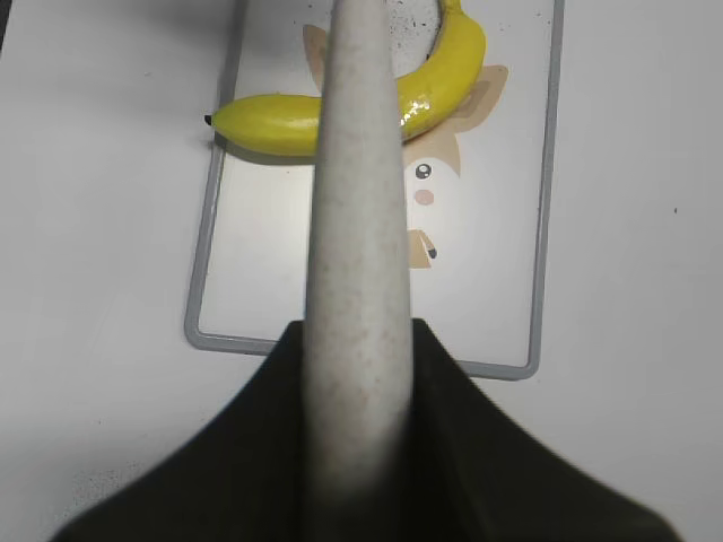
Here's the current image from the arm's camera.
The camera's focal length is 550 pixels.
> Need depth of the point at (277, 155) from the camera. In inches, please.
About 13.4 in
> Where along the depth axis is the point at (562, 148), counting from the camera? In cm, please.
About 37.8 cm
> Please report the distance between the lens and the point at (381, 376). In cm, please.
About 9.0 cm
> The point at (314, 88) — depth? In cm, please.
About 34.8 cm
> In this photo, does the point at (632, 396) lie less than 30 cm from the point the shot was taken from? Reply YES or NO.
NO
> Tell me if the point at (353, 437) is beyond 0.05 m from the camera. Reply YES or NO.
YES
